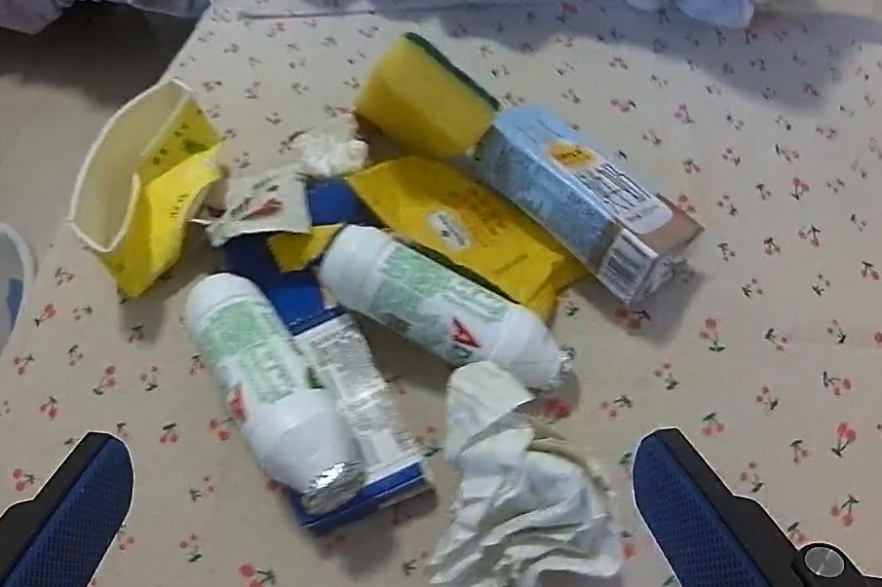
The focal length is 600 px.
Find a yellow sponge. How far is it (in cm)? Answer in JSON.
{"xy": [417, 96], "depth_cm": 27.0}
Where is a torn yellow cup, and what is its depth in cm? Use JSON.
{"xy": [146, 175], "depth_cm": 34.9}
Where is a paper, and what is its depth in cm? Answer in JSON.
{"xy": [530, 509], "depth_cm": 20.5}
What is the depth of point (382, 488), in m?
0.230
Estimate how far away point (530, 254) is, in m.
0.292
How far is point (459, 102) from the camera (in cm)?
27.3
